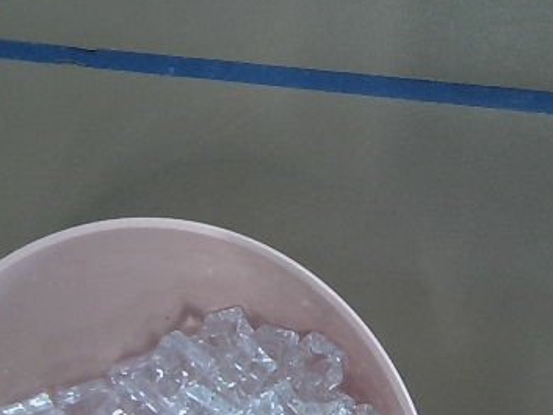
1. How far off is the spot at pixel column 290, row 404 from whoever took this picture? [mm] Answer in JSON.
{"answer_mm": 286}
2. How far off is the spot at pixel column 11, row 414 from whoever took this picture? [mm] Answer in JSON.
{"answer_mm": 314}
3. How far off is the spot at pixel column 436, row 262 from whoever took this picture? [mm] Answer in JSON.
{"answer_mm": 321}
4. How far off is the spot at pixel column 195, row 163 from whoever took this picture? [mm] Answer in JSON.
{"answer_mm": 357}
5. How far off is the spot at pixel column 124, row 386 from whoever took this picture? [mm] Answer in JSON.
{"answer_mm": 305}
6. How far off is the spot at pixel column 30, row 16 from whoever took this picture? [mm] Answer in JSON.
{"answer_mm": 391}
